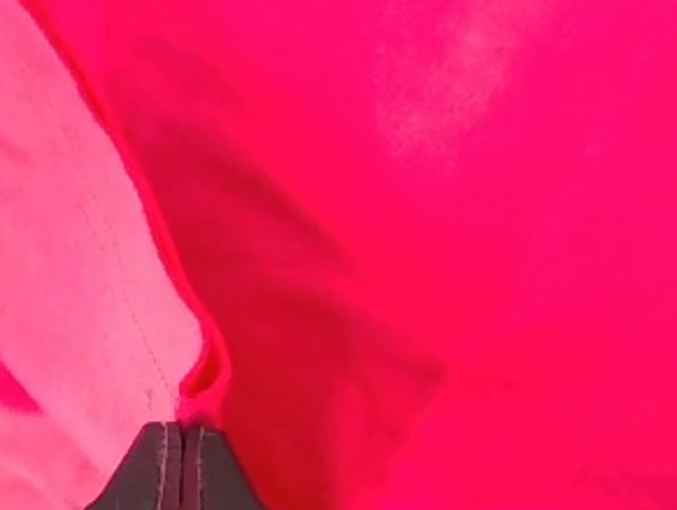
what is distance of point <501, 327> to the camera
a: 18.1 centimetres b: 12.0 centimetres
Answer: a
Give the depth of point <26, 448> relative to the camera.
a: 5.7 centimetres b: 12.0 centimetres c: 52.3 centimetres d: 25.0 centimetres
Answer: d
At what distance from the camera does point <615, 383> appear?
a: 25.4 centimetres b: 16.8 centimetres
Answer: b
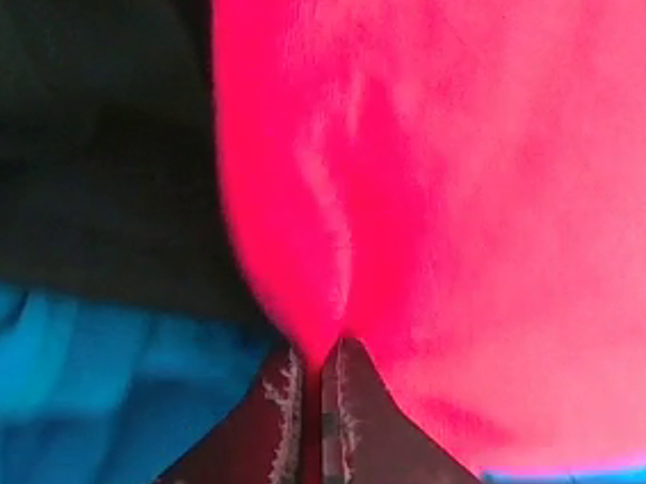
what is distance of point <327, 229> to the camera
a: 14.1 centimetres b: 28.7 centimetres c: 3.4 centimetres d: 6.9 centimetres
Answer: a
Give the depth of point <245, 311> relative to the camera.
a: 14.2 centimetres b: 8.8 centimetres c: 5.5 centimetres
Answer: a
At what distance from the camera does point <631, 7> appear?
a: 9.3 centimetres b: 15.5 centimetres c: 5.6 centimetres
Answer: b
